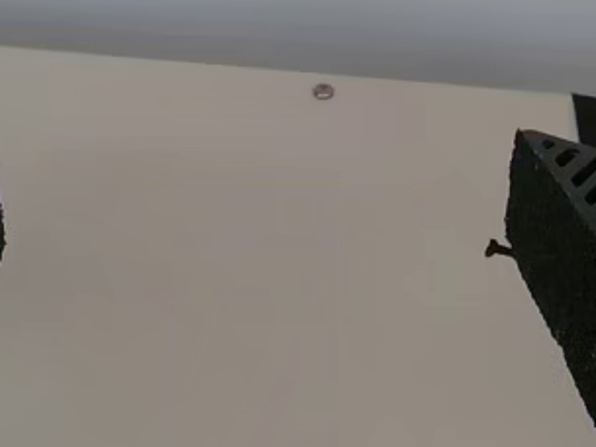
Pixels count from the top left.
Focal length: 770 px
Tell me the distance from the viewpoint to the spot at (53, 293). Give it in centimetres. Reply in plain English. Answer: The depth of the spot at (53, 293) is 41.4 centimetres.
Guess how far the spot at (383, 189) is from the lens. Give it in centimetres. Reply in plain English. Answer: The estimated depth of the spot at (383, 189) from the camera is 45.9 centimetres.
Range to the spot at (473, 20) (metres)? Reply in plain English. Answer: In camera coordinates, the spot at (473, 20) has a depth of 0.532 metres.
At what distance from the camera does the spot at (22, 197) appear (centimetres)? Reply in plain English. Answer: Measured from the camera, the spot at (22, 197) is 45.4 centimetres away.
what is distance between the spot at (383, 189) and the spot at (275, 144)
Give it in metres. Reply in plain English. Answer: The spot at (383, 189) and the spot at (275, 144) sit about 0.074 metres from each other.
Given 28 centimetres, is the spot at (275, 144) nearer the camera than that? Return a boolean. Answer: False
